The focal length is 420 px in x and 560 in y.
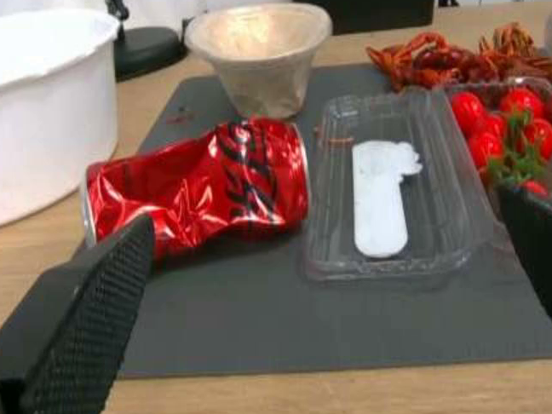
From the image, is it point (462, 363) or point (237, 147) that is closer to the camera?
point (462, 363)

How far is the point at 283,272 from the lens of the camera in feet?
0.860

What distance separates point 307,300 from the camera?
244mm

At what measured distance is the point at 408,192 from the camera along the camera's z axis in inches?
11.89

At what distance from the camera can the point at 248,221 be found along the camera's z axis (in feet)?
0.871

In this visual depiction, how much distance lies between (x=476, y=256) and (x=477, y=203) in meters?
0.024

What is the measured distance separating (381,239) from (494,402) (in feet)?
0.327

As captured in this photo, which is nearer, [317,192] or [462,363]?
[462,363]

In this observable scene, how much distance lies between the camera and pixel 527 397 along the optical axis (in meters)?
0.187

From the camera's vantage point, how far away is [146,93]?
541 millimetres

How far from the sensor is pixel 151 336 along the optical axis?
0.773 feet

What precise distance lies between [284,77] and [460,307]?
0.222 metres

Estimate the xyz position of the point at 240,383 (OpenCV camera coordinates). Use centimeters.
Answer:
(-1.7, 6.5, 20.9)

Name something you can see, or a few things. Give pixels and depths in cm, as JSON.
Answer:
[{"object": "can", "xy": [199, 184], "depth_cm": 26.6}]

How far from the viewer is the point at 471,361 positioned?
7.97 inches

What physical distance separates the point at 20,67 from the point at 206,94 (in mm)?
201

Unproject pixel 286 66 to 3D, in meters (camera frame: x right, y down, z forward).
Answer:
(0.009, -0.094, 0.367)

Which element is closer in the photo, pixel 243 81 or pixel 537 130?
pixel 537 130
